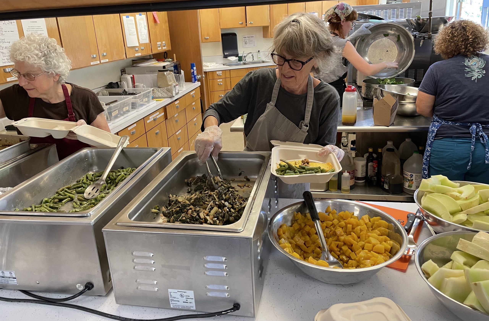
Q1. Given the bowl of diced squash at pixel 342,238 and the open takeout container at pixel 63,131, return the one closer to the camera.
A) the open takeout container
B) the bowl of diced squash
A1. B

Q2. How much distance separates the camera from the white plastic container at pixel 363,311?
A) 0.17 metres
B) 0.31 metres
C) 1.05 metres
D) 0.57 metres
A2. C

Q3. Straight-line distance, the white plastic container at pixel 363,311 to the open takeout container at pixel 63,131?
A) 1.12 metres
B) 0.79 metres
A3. A

